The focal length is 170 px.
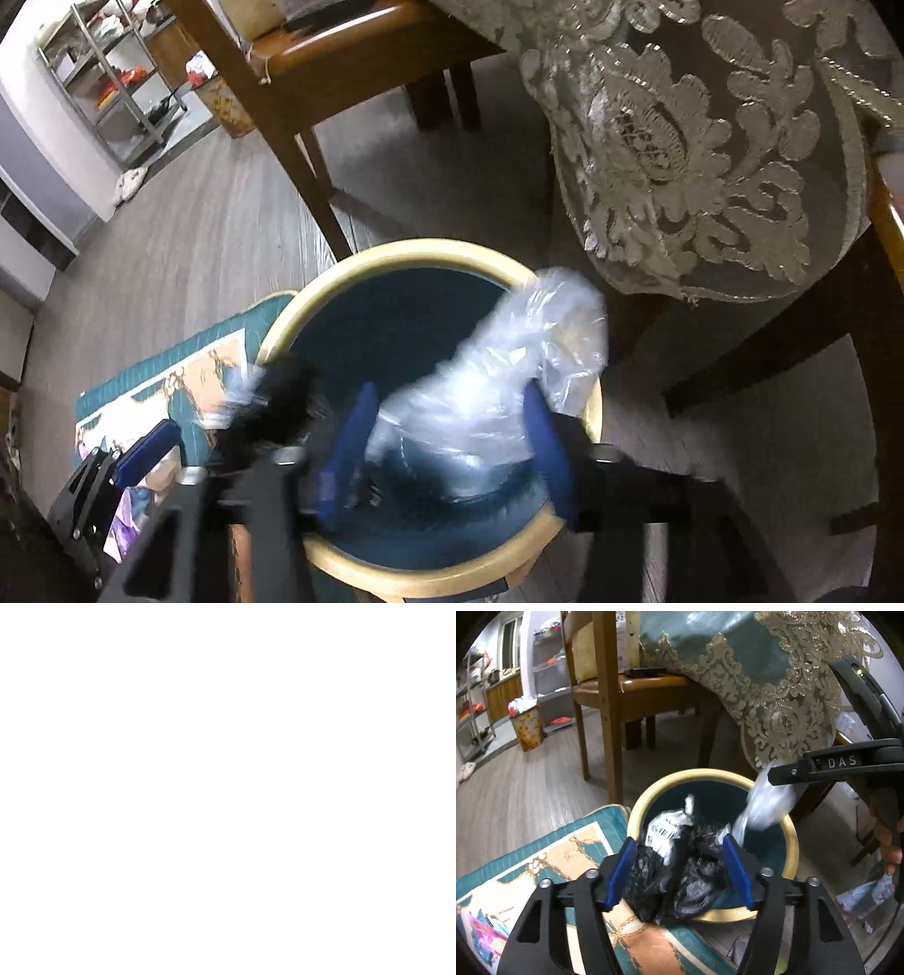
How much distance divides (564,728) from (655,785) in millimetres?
1290

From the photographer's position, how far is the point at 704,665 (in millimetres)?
266

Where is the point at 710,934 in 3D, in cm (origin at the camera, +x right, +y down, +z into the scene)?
(7.3, 34.0, 31.7)

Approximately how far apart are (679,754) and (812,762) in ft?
2.641

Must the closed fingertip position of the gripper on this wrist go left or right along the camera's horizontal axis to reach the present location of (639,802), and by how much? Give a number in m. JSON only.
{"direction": "left", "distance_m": 0.062}

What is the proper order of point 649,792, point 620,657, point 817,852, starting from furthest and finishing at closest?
point 817,852, point 620,657, point 649,792

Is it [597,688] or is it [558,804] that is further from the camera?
[558,804]

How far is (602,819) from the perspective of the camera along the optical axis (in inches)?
10.08

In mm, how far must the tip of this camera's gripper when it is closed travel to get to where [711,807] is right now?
244

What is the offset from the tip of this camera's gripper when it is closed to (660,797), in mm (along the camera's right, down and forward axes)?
(-34, -31, 154)

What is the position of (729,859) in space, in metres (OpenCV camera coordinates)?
(0.031, 0.041, 0.102)

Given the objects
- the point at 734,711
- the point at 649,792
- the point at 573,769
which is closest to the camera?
the point at 649,792

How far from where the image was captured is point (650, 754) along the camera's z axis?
836mm

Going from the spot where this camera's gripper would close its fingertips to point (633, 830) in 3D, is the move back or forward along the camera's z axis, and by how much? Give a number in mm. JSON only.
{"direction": "forward", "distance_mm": 86}

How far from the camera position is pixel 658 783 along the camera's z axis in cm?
28.5

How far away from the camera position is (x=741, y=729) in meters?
0.323

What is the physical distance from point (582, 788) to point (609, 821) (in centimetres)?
47.9

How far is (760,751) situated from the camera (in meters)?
0.303

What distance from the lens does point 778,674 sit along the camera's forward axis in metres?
0.189

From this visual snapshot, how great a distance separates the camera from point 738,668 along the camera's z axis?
23.6 centimetres

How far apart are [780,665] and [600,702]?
1.071 feet

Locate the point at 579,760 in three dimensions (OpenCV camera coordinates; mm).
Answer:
(-524, -182, 766)

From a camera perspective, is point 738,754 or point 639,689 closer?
point 639,689

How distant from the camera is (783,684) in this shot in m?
0.193

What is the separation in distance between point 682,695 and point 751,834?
0.347 metres

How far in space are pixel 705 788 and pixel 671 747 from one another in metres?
0.621

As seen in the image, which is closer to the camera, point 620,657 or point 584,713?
point 620,657
